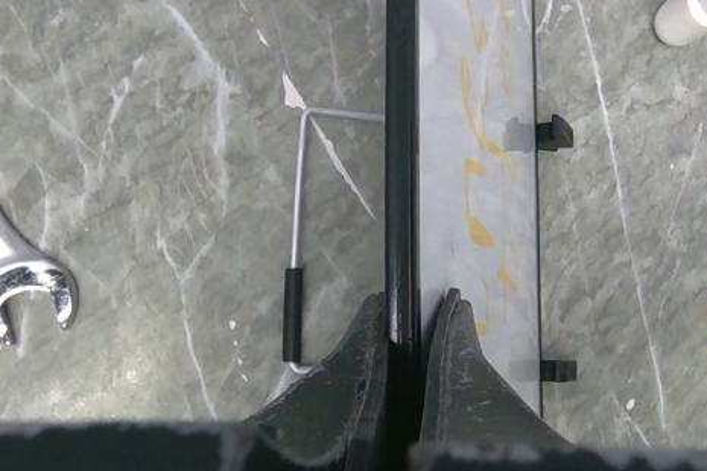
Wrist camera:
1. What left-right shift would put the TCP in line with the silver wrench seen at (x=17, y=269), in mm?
210mm to the left, roughly.
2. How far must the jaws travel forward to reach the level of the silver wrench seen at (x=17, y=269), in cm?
10.8cm.
